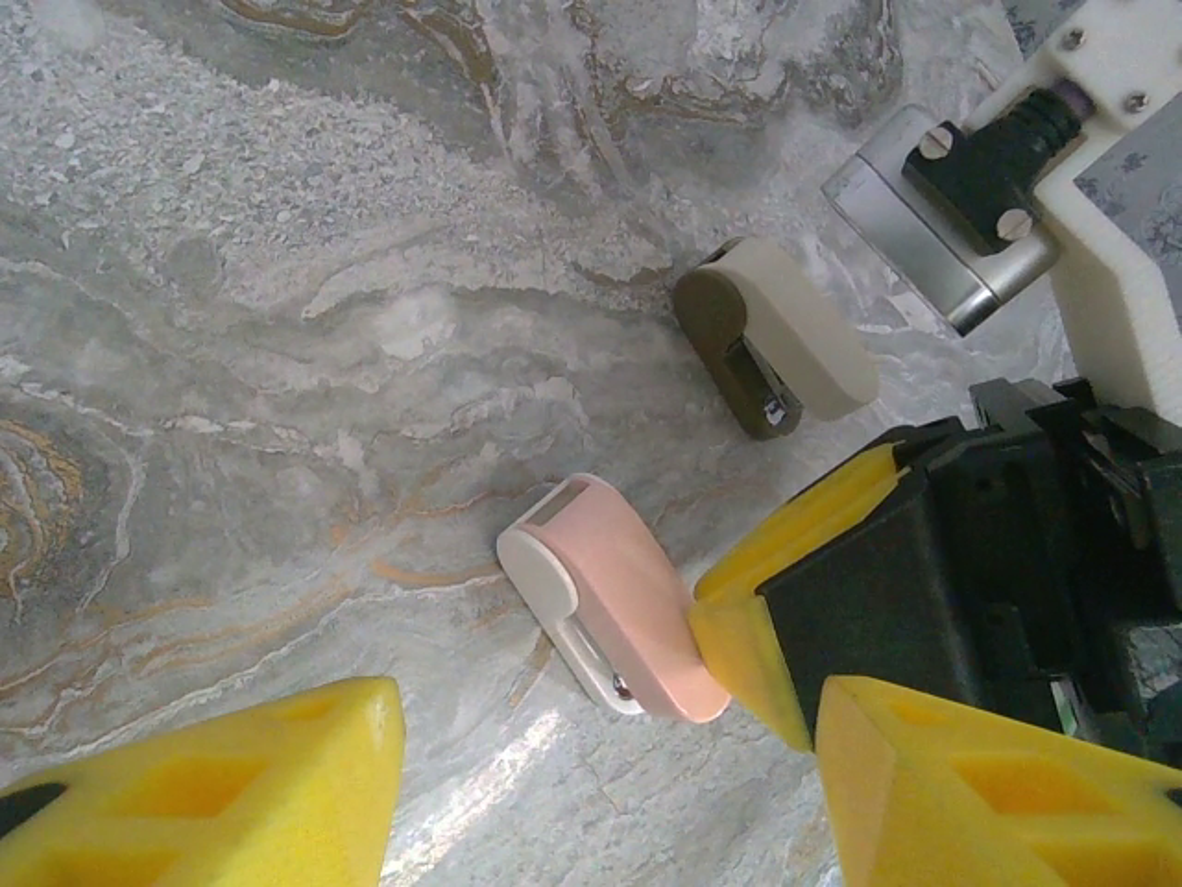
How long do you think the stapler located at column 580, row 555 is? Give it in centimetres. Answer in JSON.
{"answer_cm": 6.4}
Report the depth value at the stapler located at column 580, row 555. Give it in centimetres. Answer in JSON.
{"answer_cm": 16.6}
